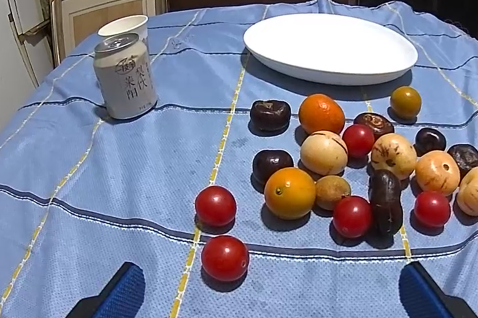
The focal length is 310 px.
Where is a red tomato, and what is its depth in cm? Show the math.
Location: (223, 255)
Edges: (201, 258), (248, 258)
Span in the image = 248 − 201 = 47 px
True span ≈ 3.0 cm
Depth = focal length × true span ÷ span in the image = 310 × 3.0 ÷ 47 = 19.8 cm
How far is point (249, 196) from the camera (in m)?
0.252
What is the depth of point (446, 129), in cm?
31.9
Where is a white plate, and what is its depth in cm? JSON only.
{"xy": [324, 48], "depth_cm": 45.7}
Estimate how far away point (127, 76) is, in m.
0.295
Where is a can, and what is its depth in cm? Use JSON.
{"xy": [119, 57], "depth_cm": 28.1}
